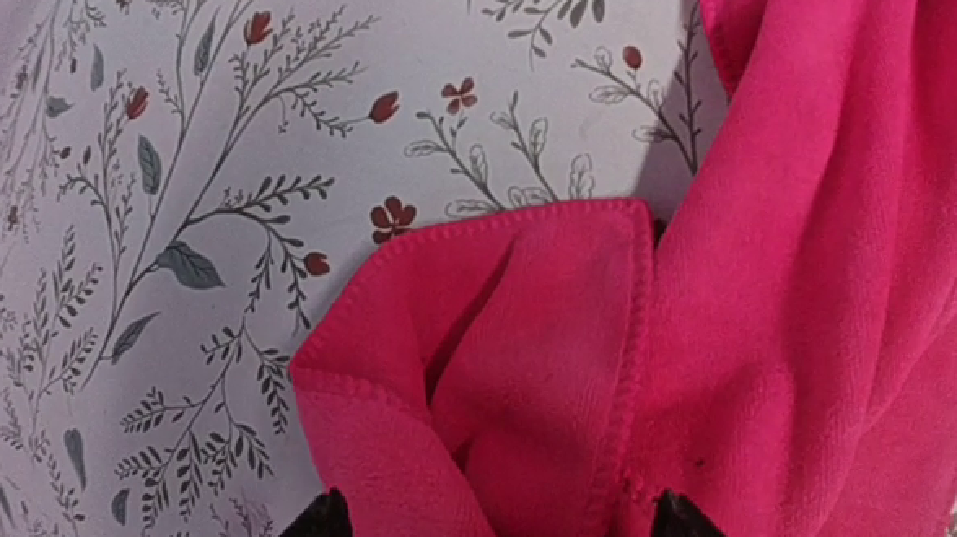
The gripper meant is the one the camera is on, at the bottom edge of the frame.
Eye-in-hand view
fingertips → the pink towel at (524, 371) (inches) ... 2
